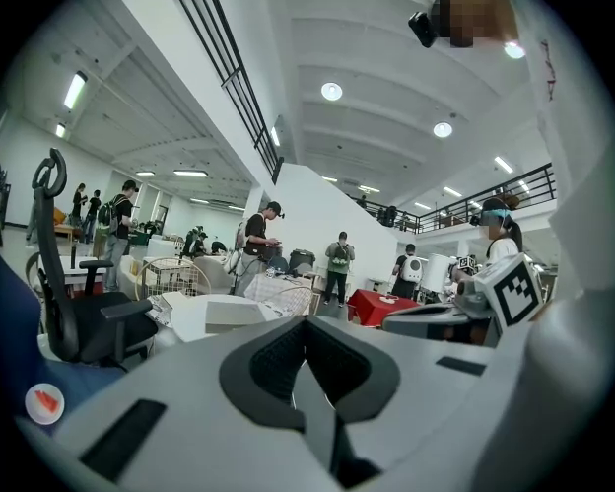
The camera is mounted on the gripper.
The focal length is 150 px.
Compute the depth of the box seen at 235,313 in camera coordinates. [feet] Round it.
Answer: 2 feet
Please tell me the depth of the point at 391,146 as seen from the camera. [feet] Round it.
Answer: 17 feet
Could you figure out which of the point at 272,208 and the point at 301,106 is farther away?
Answer: the point at 301,106
In terms of distance from the camera, by what margin does the point at 307,112 exceed the point at 428,326? [feet] Round it.
Answer: 14 feet
Please verify whether the lens is less than 8 feet from the point at 405,160.
Answer: no
I need the actual distance from the box seen at 235,313 to the point at 391,146, not the on-screen one. [feet] Round it.
Answer: 24 feet
What's the camera depth reading for the point at 293,117? [feet] Round it.
Answer: 13 feet
